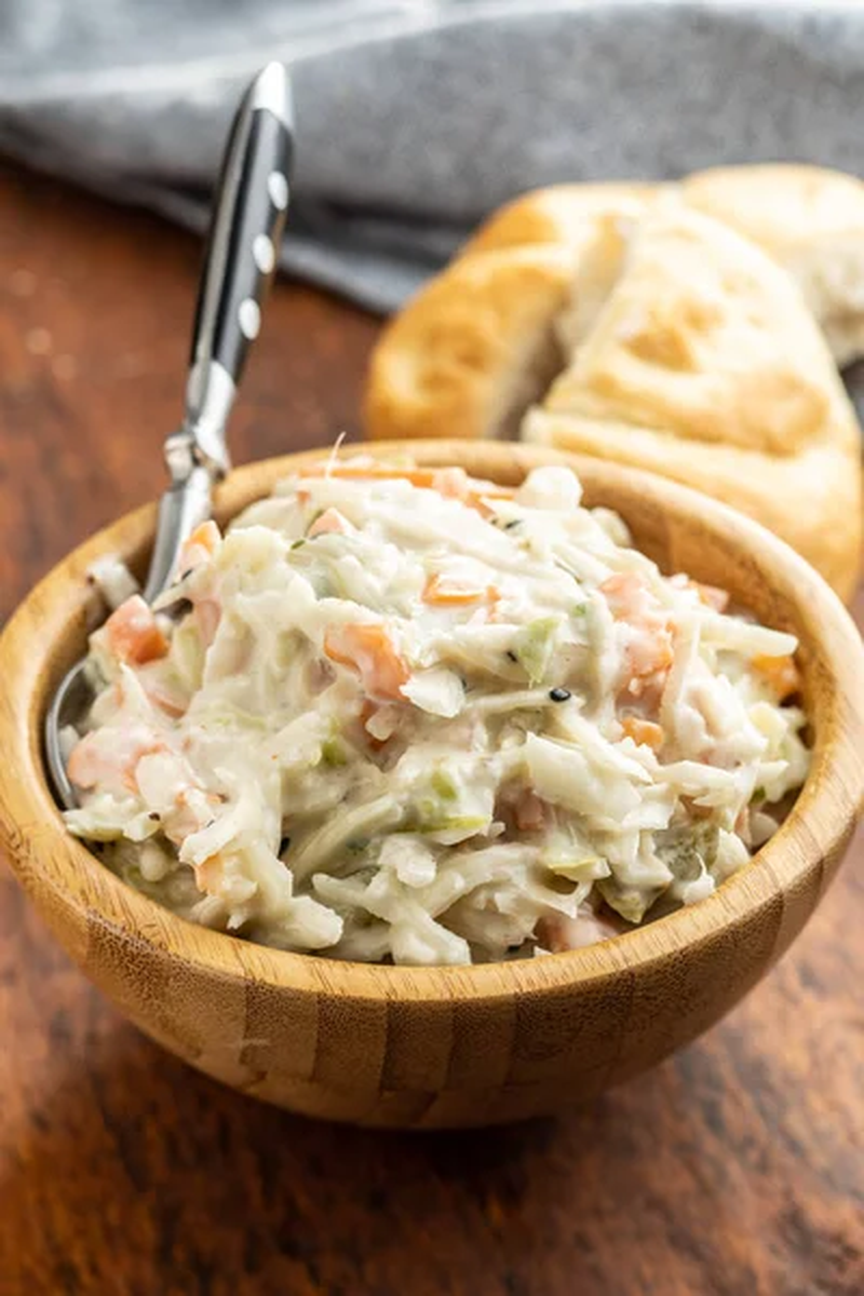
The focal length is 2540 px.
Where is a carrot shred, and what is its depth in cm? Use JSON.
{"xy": [370, 657], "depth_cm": 40.3}
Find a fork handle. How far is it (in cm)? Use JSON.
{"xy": [240, 258], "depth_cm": 48.0}
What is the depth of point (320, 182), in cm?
69.0
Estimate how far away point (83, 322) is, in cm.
66.1
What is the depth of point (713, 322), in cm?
53.6
